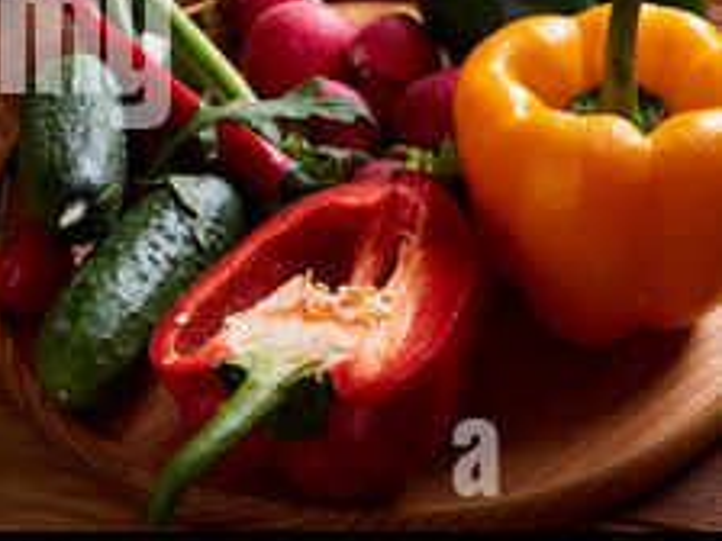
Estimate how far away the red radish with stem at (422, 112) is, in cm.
107.0
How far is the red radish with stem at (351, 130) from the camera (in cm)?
107.4
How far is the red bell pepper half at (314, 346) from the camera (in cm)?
97.8
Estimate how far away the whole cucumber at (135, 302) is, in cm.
100.9
